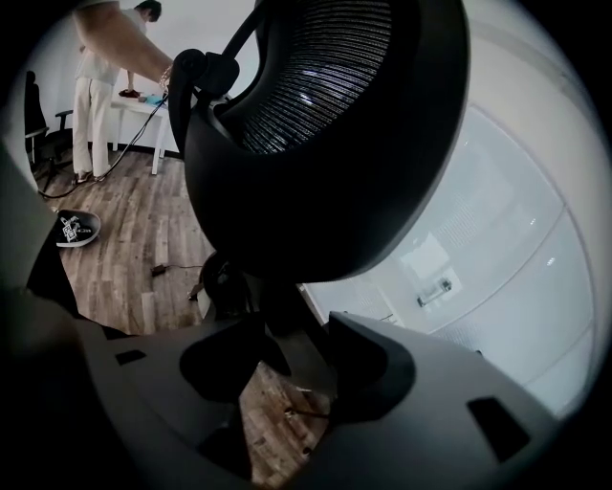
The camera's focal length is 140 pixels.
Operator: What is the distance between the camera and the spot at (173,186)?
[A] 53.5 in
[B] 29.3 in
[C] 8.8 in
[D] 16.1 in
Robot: A
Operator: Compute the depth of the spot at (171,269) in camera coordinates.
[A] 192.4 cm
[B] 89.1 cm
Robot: B
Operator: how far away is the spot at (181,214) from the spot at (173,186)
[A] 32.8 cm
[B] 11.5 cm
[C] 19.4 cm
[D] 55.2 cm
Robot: D
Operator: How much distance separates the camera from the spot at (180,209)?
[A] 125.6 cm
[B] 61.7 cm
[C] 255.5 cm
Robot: A
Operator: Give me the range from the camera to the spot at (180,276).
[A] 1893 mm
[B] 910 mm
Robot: B
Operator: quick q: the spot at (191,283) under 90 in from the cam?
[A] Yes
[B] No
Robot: A
